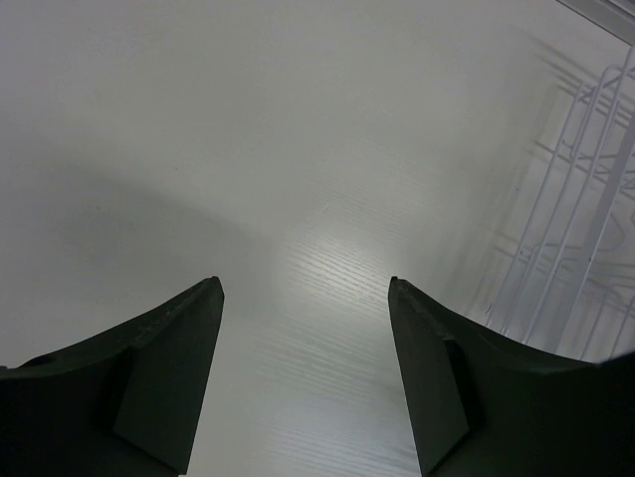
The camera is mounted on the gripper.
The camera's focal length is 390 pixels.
Query: Check which of pixel 329,246 and the rack near 587,198 is farther from the camera.
Result: the rack near 587,198
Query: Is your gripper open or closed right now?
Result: Your gripper is open, with a gap between its fingers.
Query: Estimate how far pixel 246,123 lies from the rack near 587,198 in the physical scene.
Result: 334 mm
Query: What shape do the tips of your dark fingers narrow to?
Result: A blunt point
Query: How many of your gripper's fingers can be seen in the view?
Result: Two
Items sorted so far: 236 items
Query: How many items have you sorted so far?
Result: You have sorted 236 items so far.
Query: depth of pixel 103,300
Result: 297 mm
Query: At what distance from the camera does pixel 126,293 appear?
Result: 300 mm
